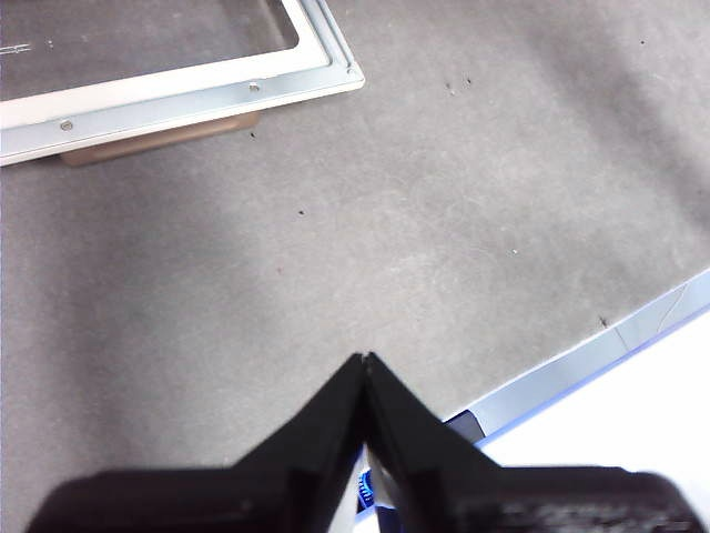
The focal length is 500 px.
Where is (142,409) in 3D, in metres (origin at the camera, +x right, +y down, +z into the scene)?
(-0.135, 0.087, 0.309)

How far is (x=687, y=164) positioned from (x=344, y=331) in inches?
16.16

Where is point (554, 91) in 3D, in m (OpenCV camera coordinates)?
(0.187, -0.172, 0.496)

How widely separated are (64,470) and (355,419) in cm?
26.4

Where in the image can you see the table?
[388,222]

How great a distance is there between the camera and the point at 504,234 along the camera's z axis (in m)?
0.428

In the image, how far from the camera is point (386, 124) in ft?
1.401

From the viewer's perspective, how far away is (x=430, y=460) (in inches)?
3.13

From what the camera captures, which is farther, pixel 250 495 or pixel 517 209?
pixel 517 209

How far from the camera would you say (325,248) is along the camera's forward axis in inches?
14.85

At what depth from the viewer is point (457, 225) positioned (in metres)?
0.417

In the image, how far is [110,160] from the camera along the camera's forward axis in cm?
35.1

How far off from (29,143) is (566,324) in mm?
401

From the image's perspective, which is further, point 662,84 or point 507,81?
point 662,84

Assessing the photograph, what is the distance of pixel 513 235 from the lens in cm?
43.1

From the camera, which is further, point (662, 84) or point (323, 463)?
point (662, 84)

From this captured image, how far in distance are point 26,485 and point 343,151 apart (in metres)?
0.303

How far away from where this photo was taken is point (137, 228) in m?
0.342
